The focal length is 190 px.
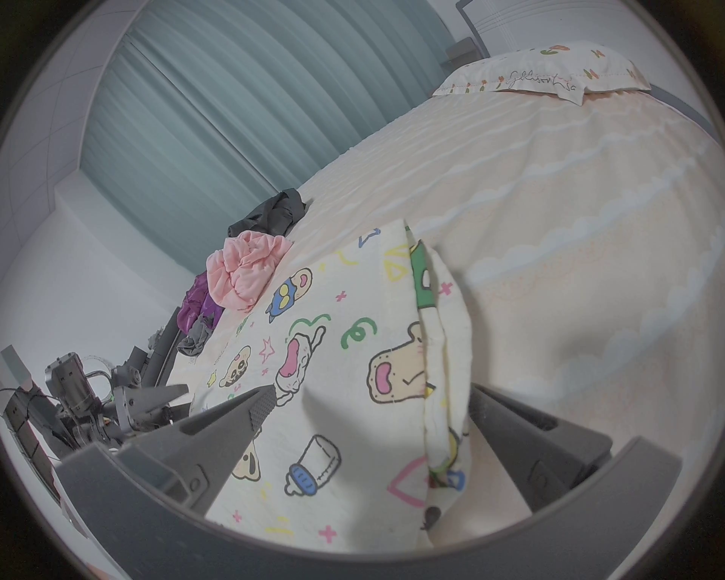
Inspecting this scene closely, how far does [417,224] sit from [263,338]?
0.168 metres

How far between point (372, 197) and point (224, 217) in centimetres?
181.3

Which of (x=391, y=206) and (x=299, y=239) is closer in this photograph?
(x=391, y=206)

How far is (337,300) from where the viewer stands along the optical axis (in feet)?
0.350

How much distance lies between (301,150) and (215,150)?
2.293 ft

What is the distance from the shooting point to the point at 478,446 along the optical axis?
64 millimetres

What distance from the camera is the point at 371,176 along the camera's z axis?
363 mm

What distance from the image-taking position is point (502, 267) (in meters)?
0.107

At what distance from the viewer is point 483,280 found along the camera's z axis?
0.112 m

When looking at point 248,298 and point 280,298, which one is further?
point 248,298

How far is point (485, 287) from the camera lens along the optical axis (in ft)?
0.355

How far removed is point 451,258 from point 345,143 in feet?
4.627

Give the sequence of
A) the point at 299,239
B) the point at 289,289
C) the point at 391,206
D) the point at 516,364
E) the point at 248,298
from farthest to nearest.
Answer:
the point at 299,239 > the point at 248,298 > the point at 391,206 > the point at 289,289 > the point at 516,364

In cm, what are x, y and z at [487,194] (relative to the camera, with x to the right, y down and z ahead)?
(11.3, -8.7, 14.7)

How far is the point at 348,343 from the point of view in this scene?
0.090 meters

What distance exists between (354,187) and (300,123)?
3.819ft

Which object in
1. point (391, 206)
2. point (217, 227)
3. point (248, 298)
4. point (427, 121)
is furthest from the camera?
point (217, 227)

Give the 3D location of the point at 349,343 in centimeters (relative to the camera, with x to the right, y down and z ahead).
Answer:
(-0.6, 2.5, 9.0)

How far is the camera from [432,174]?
0.223 m

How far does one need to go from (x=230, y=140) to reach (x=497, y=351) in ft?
5.868

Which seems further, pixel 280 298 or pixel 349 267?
pixel 280 298

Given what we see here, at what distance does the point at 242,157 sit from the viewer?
1133mm

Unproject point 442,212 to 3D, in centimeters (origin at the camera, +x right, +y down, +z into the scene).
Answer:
(7.6, -7.4, 16.9)
